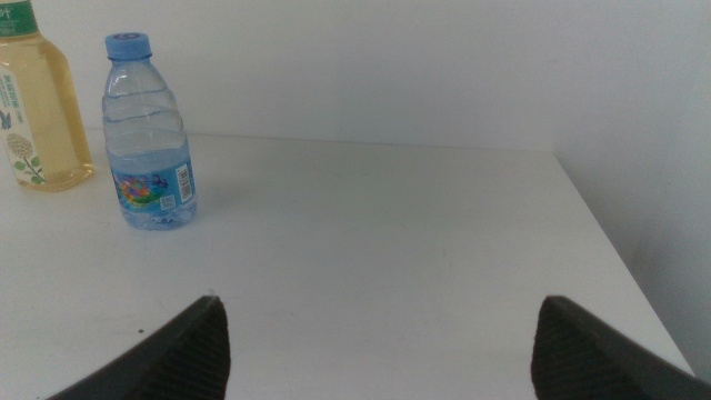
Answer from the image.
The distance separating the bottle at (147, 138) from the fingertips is thirty-four centimetres.
